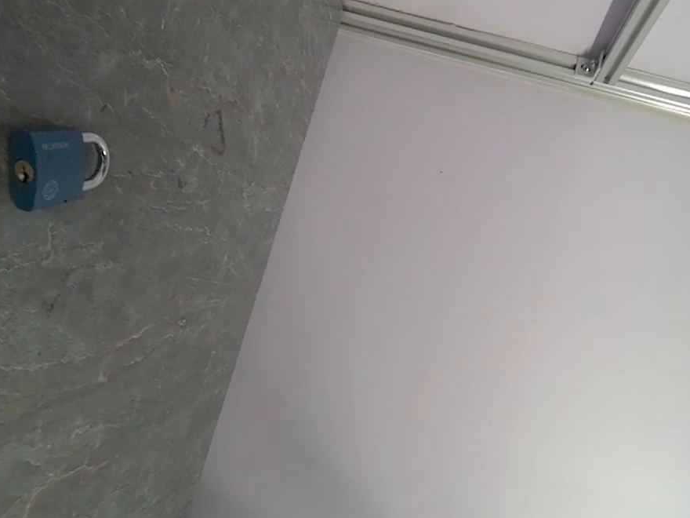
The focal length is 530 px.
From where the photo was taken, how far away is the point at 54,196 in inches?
11.91

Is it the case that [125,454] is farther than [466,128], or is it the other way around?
[466,128]

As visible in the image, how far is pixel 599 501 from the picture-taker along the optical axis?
0.66m

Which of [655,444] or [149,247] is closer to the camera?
[149,247]

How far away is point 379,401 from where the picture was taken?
70.5 cm

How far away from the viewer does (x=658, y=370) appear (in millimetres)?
677

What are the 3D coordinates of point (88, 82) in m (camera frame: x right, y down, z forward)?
(-0.142, -0.093, 0.327)

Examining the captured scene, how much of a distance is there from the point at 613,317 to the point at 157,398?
0.58m

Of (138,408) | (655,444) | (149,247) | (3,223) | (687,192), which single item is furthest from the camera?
(687,192)

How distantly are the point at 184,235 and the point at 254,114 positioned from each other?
0.489 ft

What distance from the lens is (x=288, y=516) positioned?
687 mm

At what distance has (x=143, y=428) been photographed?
0.48 m

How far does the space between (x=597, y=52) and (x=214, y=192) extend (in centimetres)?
56.3

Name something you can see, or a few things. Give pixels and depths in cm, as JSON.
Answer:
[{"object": "blue padlock", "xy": [57, 167], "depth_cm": 29.7}]

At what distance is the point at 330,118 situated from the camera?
77.6cm

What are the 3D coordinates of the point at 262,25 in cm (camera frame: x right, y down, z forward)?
(-7.4, -20.5, 52.4)

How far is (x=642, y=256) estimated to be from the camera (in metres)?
0.71

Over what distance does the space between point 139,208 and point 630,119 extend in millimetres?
683
